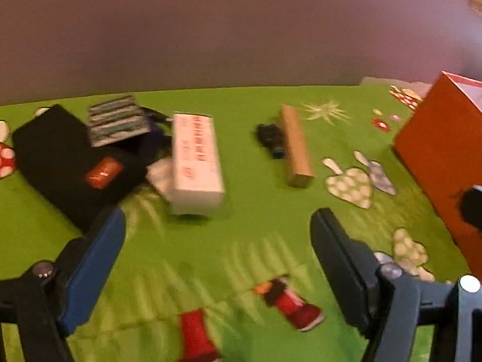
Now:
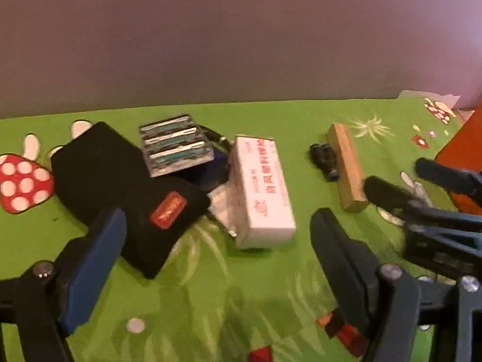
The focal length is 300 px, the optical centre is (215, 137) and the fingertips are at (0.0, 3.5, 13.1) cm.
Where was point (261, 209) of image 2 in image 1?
[189, 174]
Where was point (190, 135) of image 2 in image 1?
[130, 111]
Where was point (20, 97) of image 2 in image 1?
out of view
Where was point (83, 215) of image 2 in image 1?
[39, 185]
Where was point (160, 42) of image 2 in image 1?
[112, 35]
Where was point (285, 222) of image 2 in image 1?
[212, 186]
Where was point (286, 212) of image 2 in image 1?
[213, 178]
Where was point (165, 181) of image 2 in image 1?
[104, 151]
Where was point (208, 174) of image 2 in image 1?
[146, 147]
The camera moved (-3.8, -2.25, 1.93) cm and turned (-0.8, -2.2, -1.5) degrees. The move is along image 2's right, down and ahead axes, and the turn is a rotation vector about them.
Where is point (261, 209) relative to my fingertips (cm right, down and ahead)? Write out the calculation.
Match in image 1: (189, 174)
Lens distortion: small
Corrected for the turn = (189, 174) rotated by (0.8, 2.2, 1.5) degrees = (200, 169)
Parallax in x = 200 - 261 = -61 px
Pixels from centre = 200 - 215 = -15 px
Depth = (focal length * move right - pixels from centre * move ahead) / parallax = (300 * (-3.8) - (-15) * 1.93) / (-61) = (-1140 - (-28.95)) / (-61) = -1111.05 / (-61) = 18.2 cm
Right of the camera ≈ 2.9 cm
Down from the camera ≈ 4.5 cm
From the fingertips = (right, down, depth) - fingertips = (2.9, 4.5, 18.2) - (0.0, 3.5, 13.1) = (2.9, 1.0, 5.1) cm
Between the fingers? no
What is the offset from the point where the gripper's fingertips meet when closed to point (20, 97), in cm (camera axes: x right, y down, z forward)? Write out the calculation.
Match in image 1: out of view, so can't triangulate
Depth ≈ 22.7 cm
Right of the camera ≈ -17.6 cm
Down from the camera ≈ -3.6 cm
From the fingertips = (right, down, depth) - fingertips = (-17.6, -3.6, 22.7) - (0.0, 3.5, 13.1) = (-17.6, -7.1, 9.6) cm
Between the fingers? no
